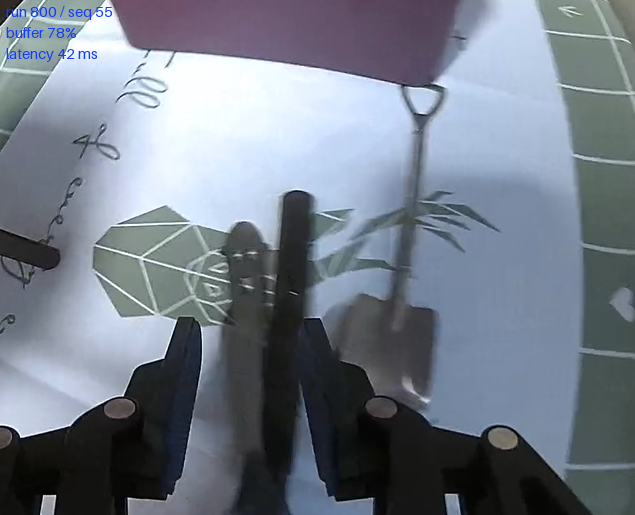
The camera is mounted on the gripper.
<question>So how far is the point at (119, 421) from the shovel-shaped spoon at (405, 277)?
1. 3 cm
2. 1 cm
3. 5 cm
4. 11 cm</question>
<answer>4.</answer>
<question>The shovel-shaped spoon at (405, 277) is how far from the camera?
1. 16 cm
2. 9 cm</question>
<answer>1.</answer>
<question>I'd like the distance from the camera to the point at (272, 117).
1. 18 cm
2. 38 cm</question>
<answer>1.</answer>
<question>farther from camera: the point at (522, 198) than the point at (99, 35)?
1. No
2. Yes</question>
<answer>1.</answer>
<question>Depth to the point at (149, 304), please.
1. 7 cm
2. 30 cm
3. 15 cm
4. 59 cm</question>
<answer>3.</answer>
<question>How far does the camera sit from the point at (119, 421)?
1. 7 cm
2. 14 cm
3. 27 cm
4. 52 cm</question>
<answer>1.</answer>
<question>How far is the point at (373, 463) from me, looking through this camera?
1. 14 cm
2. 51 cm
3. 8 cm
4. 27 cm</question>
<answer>3.</answer>
